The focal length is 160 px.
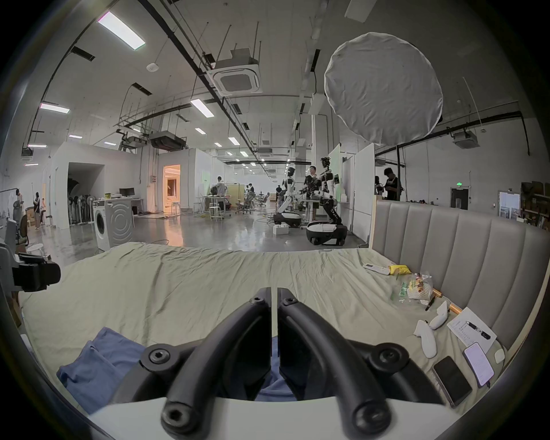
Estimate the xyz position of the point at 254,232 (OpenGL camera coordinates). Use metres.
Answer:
(-0.472, -0.286, -3.682)

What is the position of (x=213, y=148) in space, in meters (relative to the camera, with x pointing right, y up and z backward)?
(-3.112, 3.601, -7.299)

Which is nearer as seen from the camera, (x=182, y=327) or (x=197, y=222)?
(x=182, y=327)

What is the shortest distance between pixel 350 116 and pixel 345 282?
1104 millimetres

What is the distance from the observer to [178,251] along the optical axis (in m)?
0.931

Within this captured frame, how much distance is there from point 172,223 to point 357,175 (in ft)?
16.912

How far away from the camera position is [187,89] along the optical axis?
136.04 inches

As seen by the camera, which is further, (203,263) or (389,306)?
(203,263)

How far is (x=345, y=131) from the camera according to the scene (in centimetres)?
587.0

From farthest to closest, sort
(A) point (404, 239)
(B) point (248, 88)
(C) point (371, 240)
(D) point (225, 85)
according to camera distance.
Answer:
(B) point (248, 88) → (D) point (225, 85) → (C) point (371, 240) → (A) point (404, 239)

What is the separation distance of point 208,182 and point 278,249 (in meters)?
6.258

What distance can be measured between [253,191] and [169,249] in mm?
6142

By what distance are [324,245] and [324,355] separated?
2.776 m

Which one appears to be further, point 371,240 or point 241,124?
point 241,124

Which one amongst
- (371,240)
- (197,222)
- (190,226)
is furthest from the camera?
(197,222)

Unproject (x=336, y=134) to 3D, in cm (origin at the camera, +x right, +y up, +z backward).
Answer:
(239.0, 333.4, -550.9)

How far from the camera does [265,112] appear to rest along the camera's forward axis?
6.126m

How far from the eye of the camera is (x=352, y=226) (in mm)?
3316

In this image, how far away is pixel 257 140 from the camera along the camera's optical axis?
757.0 centimetres

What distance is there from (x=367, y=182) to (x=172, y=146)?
7438mm

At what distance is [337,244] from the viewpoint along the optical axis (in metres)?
2.633

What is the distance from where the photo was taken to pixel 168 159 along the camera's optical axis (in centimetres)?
626.0

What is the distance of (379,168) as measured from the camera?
734.6 centimetres
